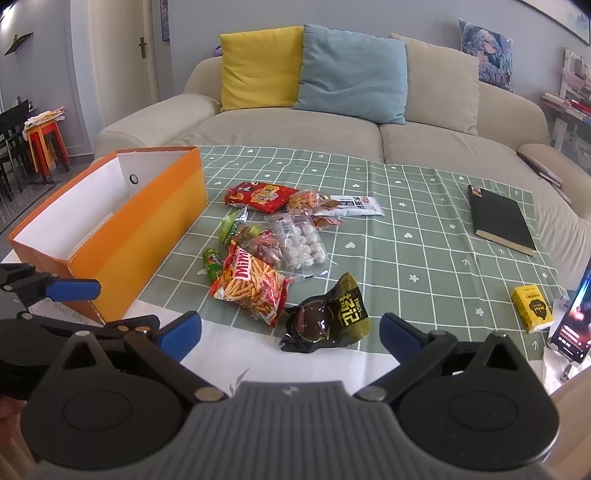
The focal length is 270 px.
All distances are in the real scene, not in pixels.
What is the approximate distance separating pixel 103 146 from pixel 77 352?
1.076 metres

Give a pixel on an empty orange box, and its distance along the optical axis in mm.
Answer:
(147, 229), 335 mm

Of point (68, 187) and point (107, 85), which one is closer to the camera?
point (68, 187)

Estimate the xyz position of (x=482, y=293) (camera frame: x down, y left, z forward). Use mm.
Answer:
(64, -273, 325)

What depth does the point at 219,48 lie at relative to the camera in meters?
1.177

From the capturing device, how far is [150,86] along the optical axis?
2.376 meters

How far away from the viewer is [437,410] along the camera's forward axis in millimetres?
46

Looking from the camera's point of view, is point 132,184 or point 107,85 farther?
point 107,85

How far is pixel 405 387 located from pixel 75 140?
9.415 feet

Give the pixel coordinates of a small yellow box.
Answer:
[532, 308]

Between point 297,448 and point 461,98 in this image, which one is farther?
point 461,98

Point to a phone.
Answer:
(574, 317)

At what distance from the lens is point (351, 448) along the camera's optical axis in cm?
3.9

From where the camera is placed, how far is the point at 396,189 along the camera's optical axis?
544mm

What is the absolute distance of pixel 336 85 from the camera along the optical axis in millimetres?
929

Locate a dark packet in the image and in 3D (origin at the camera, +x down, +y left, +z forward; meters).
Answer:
[328, 315], at (0.069, -0.038, 0.281)

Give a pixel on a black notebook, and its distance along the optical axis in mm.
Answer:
(500, 218), 450 mm

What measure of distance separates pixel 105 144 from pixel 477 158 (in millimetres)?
1301

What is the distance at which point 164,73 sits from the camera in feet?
7.494

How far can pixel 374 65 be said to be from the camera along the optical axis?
34.23 inches

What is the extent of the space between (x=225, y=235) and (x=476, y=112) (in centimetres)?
119.0

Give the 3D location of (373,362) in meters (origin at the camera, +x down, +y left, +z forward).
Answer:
(0.120, -0.086, 0.266)

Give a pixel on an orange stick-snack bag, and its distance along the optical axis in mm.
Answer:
(255, 288), 291 mm
